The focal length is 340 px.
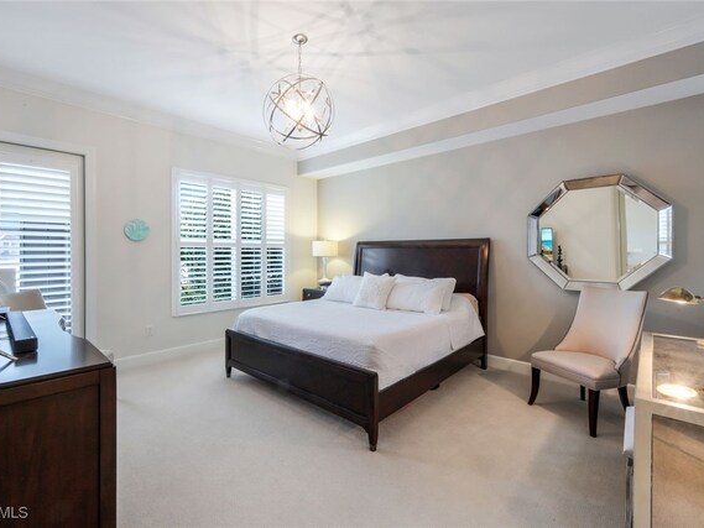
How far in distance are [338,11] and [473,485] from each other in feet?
10.1

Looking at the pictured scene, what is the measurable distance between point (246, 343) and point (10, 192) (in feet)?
8.34

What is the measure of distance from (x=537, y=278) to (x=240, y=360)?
319 centimetres

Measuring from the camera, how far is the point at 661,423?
1.31 meters

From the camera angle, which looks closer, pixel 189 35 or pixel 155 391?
pixel 189 35

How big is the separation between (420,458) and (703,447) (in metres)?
1.38

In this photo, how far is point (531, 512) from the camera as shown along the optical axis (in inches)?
70.5

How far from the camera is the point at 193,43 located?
261 centimetres

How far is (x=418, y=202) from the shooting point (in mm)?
4589

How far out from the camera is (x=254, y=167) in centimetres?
489

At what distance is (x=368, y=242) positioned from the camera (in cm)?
504

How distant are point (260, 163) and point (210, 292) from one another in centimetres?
198

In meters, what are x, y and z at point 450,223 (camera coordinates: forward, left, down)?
(4.32, -1.22, -0.51)

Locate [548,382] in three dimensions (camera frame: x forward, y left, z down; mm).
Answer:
(3546, -1979, 1201)

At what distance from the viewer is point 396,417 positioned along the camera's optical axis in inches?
109

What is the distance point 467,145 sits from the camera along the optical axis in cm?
410

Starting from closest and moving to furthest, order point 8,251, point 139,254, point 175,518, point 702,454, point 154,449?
point 702,454
point 175,518
point 154,449
point 8,251
point 139,254

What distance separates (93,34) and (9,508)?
3.00 metres

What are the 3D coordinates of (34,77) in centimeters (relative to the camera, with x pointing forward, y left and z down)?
(302, 290, -170)

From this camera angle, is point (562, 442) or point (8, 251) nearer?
point (562, 442)

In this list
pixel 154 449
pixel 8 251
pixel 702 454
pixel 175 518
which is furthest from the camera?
pixel 8 251

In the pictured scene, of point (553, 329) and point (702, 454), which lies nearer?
point (702, 454)

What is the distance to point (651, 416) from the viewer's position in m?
1.31
